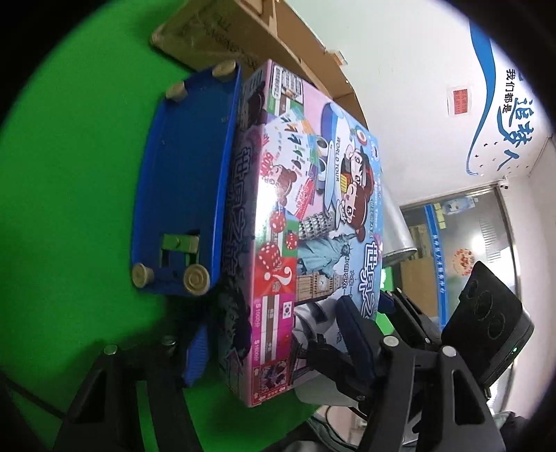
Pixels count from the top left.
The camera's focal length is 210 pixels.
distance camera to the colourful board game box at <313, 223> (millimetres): 109
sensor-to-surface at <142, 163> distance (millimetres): 108
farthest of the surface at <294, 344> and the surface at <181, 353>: surface at <294, 344>
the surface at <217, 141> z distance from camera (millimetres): 95
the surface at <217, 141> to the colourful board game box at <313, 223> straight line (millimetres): 63
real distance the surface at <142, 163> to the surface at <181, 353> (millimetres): 107
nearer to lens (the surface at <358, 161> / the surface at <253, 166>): surface at <253, 166>
